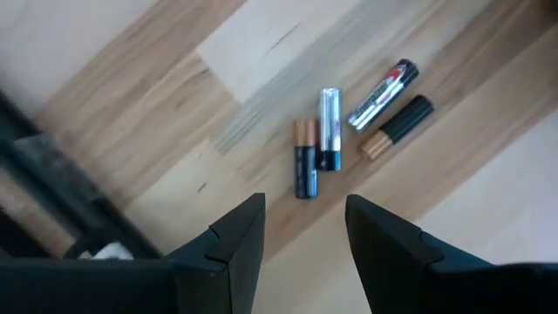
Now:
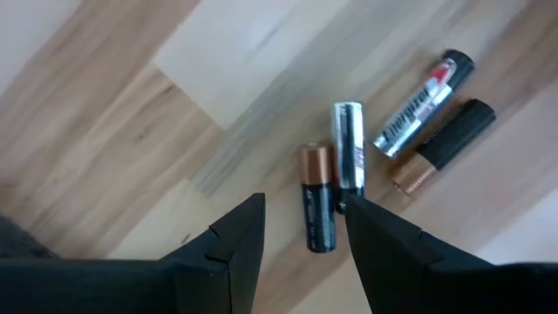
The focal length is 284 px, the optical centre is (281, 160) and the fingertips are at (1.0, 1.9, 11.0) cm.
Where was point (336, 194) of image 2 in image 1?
[319, 154]
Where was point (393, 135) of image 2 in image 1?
[362, 114]
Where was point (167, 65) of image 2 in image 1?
[207, 54]
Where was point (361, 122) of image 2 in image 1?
[339, 103]
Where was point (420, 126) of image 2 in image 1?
[381, 109]
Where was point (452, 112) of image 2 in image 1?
[404, 102]
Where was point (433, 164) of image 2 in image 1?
[391, 139]
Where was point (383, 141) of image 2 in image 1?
[354, 119]
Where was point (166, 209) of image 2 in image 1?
[189, 162]
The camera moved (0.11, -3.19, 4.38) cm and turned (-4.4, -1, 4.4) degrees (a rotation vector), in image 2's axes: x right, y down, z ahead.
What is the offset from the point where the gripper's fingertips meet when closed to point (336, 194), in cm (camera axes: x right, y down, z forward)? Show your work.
Match in image 1: (319, 154)
Lens distortion: small
Corrected for the turn = (319, 154) rotated by (4.4, 1, -4.4) degrees = (323, 129)
Shift in y = 129 - 194 = -65 px
Pixels from centre = 129 - 160 = -31 px
Depth = (focal length * move down - pixels from centre * move ahead) / shift = (284 * (-3.19) - (-31) * 4.38) / (-65) = (-905.96 - (-135.78)) / (-65) = -770.18 / (-65) = 11.8 cm
Right of the camera = (x - centre x) * depth / focal length = (336 - 281) * 11.8 / 284 = 2.3 cm
Down from the camera = (y - centre y) * depth / focal length = (194 - 160) * 11.8 / 284 = 1.4 cm
From the fingertips = (right, down, depth) - fingertips = (2.3, 1.4, 11.8) - (1.0, 1.9, 11.0) = (1.3, -0.5, 0.8) cm
Between the fingers? maybe
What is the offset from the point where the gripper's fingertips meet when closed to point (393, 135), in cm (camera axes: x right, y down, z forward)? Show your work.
Match in image 1: (362, 114)
Lens distortion: small
Corrected for the turn = (362, 114) rotated by (4.4, 1, -4.4) degrees = (364, 85)
Shift in y = 85 - 135 = -50 px
Pixels from centre = 85 - 160 = -75 px
Depth = (focal length * move down - pixels from centre * move ahead) / shift = (284 * (-3.19) - (-75) * 4.38) / (-50) = (-905.96 - (-328.5)) / (-50) = -577.46 / (-50) = 11.5 cm
Right of the camera = (x - centre x) * depth / focal length = (393 - 281) * 11.5 / 284 = 4.5 cm
Down from the camera = (y - centre y) * depth / focal length = (135 - 160) * 11.5 / 284 = -1.0 cm
From the fingertips = (right, down, depth) - fingertips = (4.5, -1.0, 11.5) - (1.0, 1.9, 11.0) = (3.5, -2.9, 0.5) cm
Between the fingers? no
